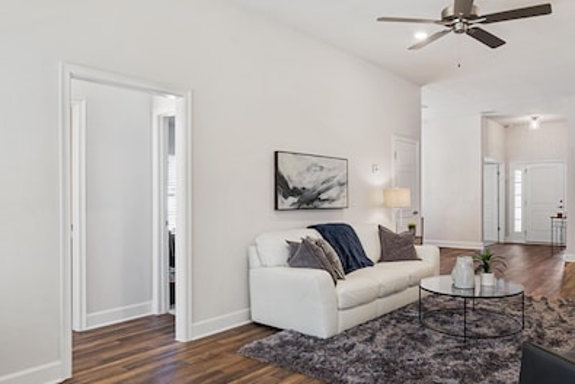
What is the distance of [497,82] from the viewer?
6.67 m

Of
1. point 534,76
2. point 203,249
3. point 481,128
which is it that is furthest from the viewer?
point 481,128

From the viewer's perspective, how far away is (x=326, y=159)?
5.18m

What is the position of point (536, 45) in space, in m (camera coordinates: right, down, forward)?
(2.94, -1.73, 5.02)

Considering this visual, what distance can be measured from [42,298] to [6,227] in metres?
0.51

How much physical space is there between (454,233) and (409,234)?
4.68 metres

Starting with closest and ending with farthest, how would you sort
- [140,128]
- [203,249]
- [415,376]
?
[415,376]
[203,249]
[140,128]

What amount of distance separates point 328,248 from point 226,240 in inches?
36.9

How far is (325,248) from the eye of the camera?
169 inches

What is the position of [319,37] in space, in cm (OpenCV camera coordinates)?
(38, -172, 508)

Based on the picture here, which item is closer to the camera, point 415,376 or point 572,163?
point 415,376

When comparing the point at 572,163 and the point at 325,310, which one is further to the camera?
the point at 572,163

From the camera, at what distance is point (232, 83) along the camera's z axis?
4302 mm

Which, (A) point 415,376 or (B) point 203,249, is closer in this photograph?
(A) point 415,376

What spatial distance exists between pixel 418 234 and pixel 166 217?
3.79m

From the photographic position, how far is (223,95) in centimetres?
423

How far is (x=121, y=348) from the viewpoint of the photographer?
12.7 ft

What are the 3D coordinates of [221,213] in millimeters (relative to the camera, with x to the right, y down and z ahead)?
(-560, 190, 4230)

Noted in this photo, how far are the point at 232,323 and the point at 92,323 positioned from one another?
4.22 feet

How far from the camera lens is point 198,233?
13.3 feet

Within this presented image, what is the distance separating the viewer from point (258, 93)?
451 centimetres

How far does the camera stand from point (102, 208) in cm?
459

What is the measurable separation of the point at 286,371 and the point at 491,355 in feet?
4.86
